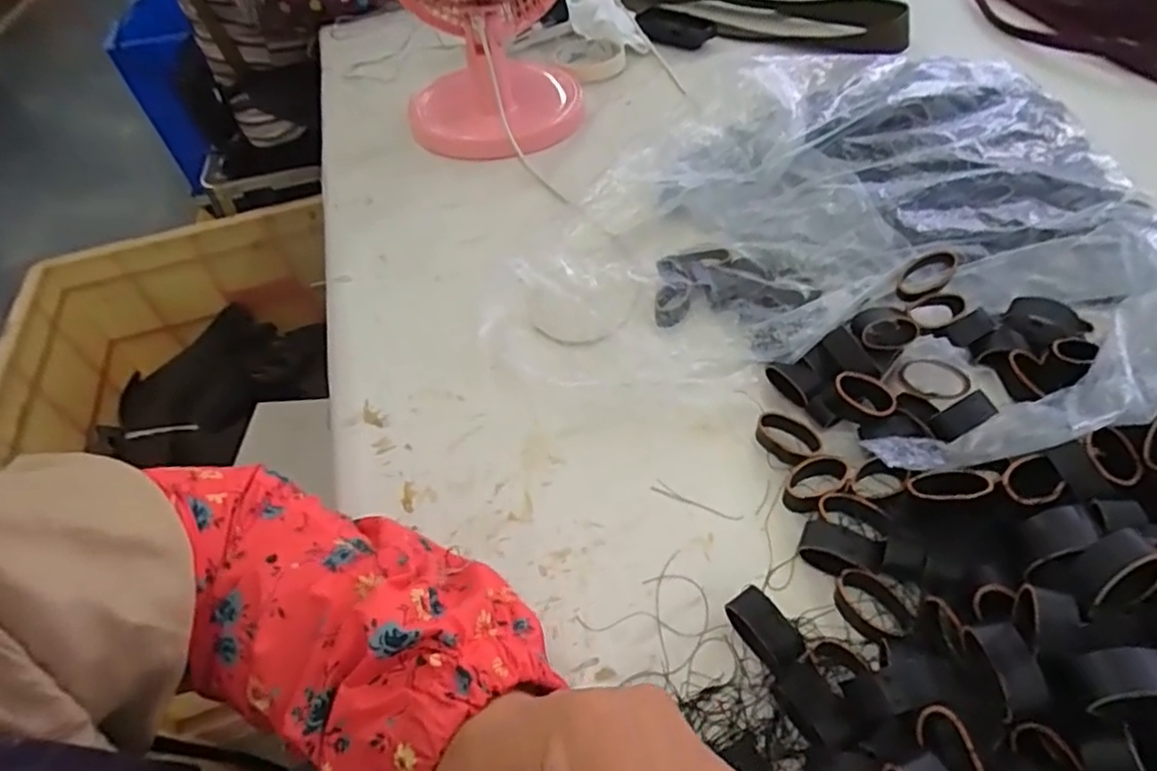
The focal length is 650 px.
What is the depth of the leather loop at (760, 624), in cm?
32.0
